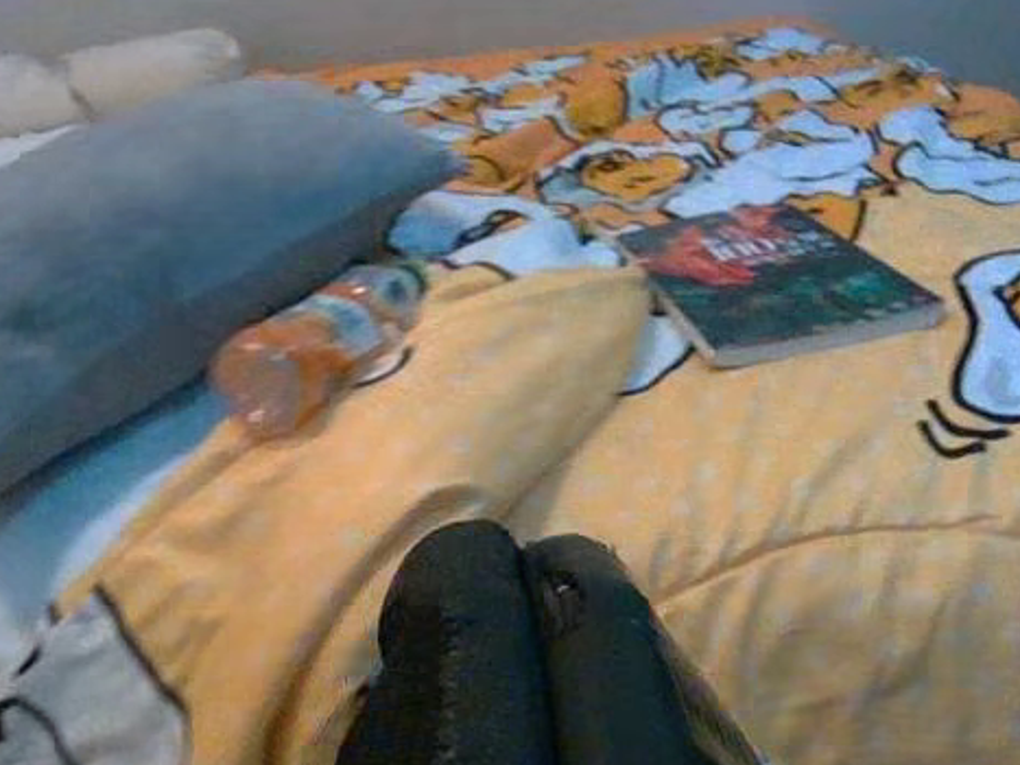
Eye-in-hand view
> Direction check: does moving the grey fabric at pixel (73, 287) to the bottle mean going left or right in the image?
Right.
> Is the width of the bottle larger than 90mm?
Nope.
